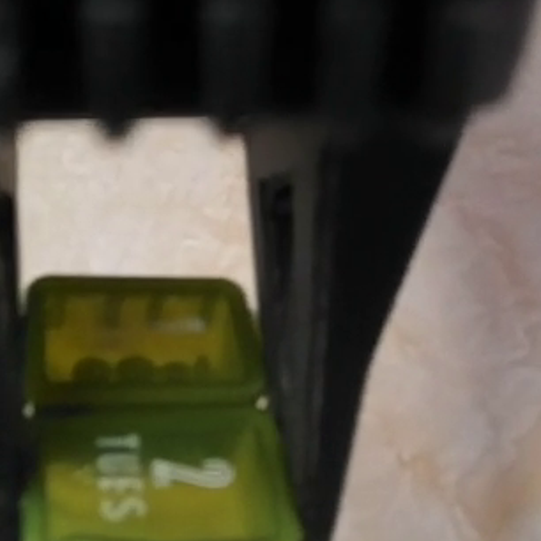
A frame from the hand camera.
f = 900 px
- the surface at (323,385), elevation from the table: 0.166m
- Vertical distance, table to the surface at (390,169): 0.191m
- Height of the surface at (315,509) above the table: 0.148m
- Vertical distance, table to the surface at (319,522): 0.145m
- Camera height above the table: 0.275m
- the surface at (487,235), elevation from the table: 0.000m
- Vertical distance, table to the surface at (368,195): 0.189m
